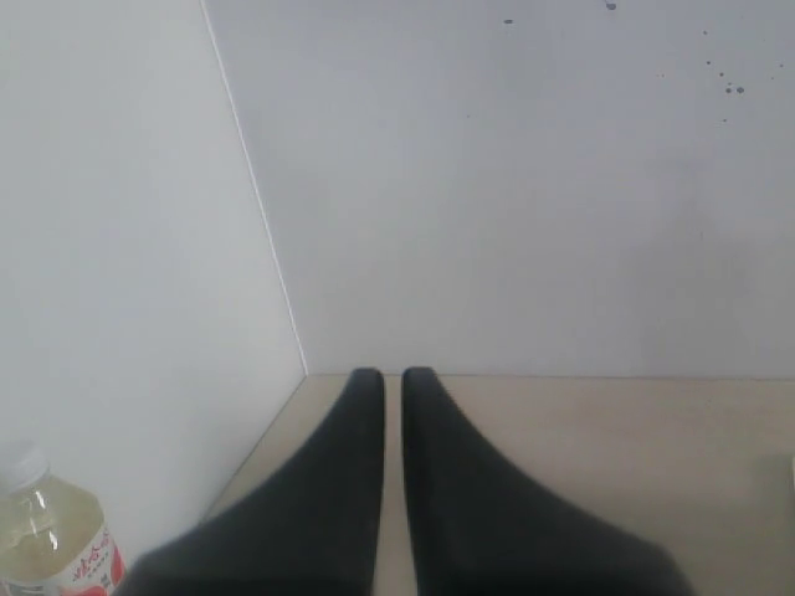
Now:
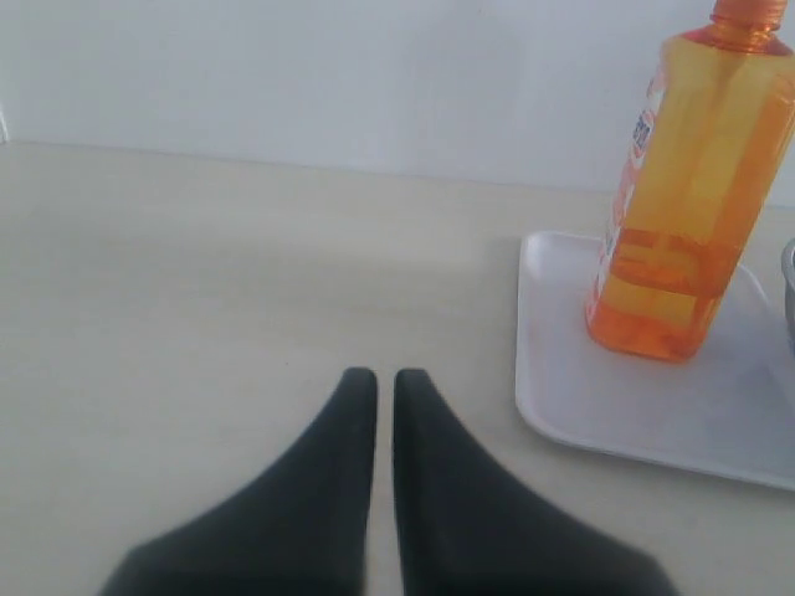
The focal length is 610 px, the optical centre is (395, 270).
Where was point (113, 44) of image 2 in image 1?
[383, 300]
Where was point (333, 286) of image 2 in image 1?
hidden
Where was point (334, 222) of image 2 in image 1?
[584, 451]
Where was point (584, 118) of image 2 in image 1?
out of view
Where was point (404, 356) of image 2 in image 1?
out of view
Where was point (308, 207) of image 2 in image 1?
[556, 433]
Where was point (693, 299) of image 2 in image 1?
out of view
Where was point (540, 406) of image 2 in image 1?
out of view
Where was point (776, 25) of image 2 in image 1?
out of view
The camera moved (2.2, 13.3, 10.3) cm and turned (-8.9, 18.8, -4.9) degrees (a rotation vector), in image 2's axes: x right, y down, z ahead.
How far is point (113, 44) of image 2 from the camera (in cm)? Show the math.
Same point in image 1: (383, 300)
Lens distortion: small
Corrected for the turn = (383, 300) rotated by (8.9, -18.8, 4.9) degrees = (175, 193)
Shift in y = 193 - 44 = 149 px
Pixels from centre = 193 - 270 = -77 px
Depth = (focal length * move down - pixels from centre * move ahead) / shift = (610 * 13.3 - (-77) * 10.3) / 149 = (8113 - (-793.1)) / 149 = 8906.1 / 149 = 59.8 cm
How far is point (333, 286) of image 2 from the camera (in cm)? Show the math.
Same point in image 1: hidden, so can't triangulate
Depth by eye: about 47.7 cm
